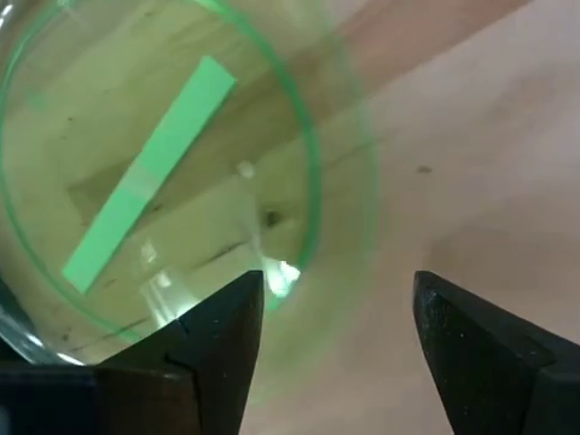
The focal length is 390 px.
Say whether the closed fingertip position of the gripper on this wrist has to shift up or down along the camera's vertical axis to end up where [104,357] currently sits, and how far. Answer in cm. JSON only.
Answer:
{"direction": "down", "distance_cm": 3.6}

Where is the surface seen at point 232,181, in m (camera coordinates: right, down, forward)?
(-0.018, -0.011, 0.127)

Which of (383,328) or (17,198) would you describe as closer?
(383,328)

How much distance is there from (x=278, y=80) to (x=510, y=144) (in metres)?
0.07

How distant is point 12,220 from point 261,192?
103 millimetres

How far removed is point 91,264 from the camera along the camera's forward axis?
0.489 ft

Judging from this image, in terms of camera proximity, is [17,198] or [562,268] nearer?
[562,268]

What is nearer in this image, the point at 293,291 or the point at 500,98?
the point at 500,98

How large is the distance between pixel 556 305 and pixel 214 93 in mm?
119

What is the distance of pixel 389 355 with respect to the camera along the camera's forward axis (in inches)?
4.92

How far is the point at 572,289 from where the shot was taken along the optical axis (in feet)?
0.35

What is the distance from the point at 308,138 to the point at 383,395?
88 millimetres

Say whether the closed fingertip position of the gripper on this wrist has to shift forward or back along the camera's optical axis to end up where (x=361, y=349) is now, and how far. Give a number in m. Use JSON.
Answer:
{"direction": "forward", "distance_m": 0.019}

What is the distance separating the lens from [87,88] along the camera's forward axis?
0.441ft

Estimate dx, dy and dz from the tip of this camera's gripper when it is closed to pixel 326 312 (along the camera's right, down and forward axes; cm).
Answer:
(-0.3, 1.1, 1.9)

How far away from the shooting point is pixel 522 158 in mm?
102

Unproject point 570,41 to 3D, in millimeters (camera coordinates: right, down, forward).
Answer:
(70, -44, 94)

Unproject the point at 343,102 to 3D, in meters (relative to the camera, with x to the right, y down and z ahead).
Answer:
(0.016, -0.033, 0.112)

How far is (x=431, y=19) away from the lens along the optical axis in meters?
0.10

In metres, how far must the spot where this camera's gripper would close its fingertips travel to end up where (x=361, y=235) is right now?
0.02

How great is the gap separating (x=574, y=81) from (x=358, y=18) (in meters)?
0.06

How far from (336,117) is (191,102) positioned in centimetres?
4.6

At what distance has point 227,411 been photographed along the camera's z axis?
0.07 metres

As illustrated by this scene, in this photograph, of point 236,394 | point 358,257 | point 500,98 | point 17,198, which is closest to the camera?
point 236,394

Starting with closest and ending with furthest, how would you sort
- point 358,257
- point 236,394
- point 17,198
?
point 236,394 → point 358,257 → point 17,198

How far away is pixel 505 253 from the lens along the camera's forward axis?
109mm

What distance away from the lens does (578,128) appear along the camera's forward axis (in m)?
0.10
